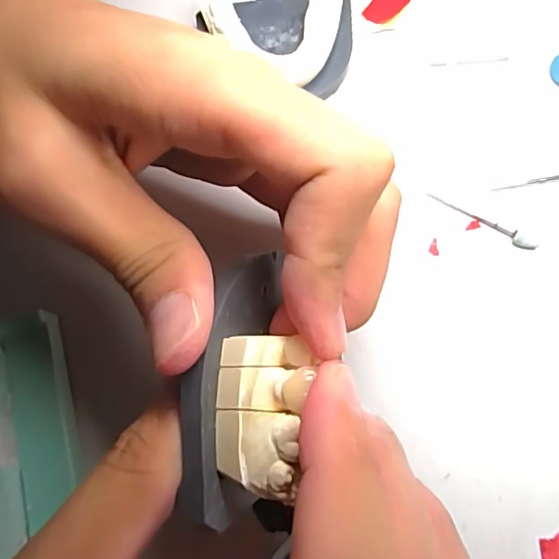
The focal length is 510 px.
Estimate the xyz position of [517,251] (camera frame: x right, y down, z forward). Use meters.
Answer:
(0.093, -0.012, 0.195)

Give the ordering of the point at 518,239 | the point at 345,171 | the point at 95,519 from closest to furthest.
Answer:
1. the point at 345,171
2. the point at 95,519
3. the point at 518,239

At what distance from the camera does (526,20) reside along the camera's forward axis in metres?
0.22

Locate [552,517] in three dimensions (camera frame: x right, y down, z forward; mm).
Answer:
(87, 74, 171)

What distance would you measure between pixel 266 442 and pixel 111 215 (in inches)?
2.46

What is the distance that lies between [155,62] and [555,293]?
163mm

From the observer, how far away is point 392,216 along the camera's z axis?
5.29 inches

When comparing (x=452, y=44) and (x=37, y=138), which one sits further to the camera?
(x=452, y=44)

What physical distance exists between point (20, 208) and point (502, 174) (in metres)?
0.17

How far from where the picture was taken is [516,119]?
21.0cm

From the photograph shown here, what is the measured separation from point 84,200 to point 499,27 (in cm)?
20.6

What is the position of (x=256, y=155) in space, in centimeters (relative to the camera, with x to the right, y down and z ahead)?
(-0.5, -2.7, 10.5)

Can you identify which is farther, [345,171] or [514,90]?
[514,90]

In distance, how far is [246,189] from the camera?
0.18m

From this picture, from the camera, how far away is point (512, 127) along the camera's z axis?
0.21 metres

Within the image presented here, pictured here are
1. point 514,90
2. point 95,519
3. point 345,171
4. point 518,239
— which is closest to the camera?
point 345,171

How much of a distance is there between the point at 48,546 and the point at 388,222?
0.338ft

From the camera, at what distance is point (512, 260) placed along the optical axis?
0.20 meters

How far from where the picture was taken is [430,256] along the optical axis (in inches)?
7.78

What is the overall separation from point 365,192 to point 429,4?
0.18m

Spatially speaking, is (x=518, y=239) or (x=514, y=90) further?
(x=514, y=90)

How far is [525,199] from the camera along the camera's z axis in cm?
19.8

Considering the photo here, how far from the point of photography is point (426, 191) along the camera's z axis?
20.3cm
